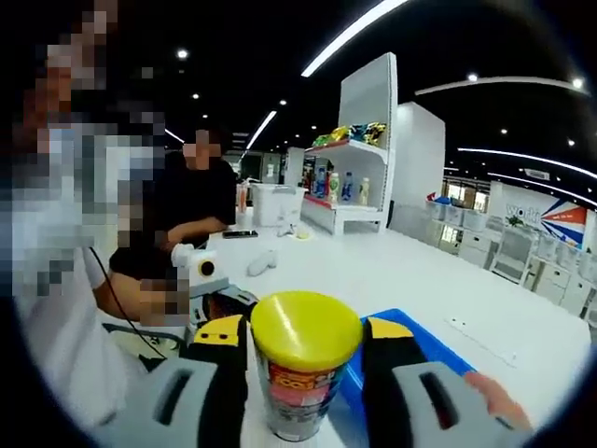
Between pixel [437, 141] and the yellow lid at [306, 329], the greater distance from the camera belongs to pixel [437, 141].
Along the camera's viewing axis, pixel [268, 282] is 21.3 inches out.
Pixel [415, 128] appears at a camera distance of 94.2 inches.
The distance from the camera to pixel [262, 340] comes out to 3.5 inches.
The distance from pixel [415, 128] to the yellow lid at [306, 329] is 125.4 inches.
Pixel [295, 194] sits 44.0 inches from the camera.
